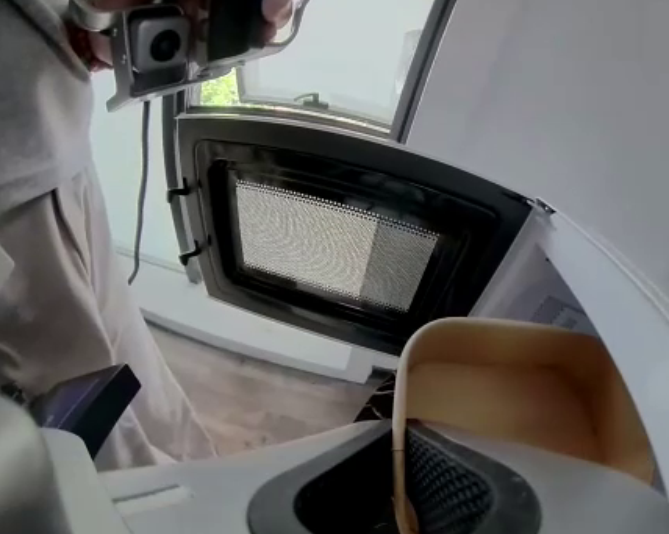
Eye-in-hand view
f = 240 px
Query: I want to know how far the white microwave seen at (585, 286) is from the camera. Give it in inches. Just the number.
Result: 3.3
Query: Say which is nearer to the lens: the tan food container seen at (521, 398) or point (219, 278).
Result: tan food container seen at (521, 398)
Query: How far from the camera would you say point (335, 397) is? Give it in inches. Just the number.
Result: 35.5
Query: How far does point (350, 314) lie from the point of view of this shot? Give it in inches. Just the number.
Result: 11.2
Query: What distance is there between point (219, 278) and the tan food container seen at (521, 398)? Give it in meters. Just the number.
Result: 0.351
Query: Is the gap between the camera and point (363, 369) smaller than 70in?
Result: yes
